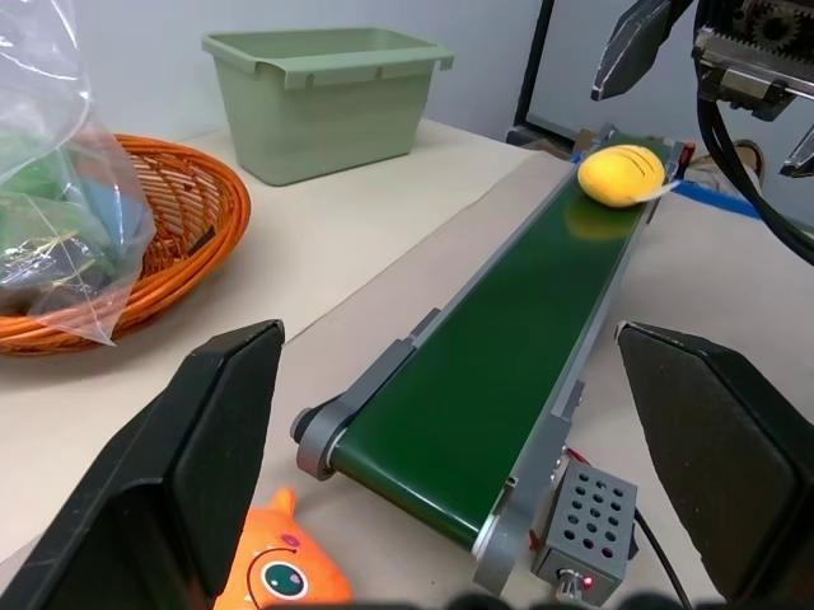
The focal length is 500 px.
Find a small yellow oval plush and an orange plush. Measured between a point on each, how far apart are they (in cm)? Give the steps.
Small yellow oval plush: pixel (623, 177), depth ≈ 45.7 cm
Orange plush: pixel (281, 566), depth ≈ 20.6 cm
Difference across the image ≈ 33.9 cm
Depth difference = 45.7 - 20.6 = 25.1 cm
Straight-line distance = sqrt(difference across the image^2 + depth difference^2) = sqrt(33.9^2 + 25.1^2) = 42.2 cm
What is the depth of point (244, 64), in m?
0.492
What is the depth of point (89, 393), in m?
0.322
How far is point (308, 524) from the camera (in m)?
0.263
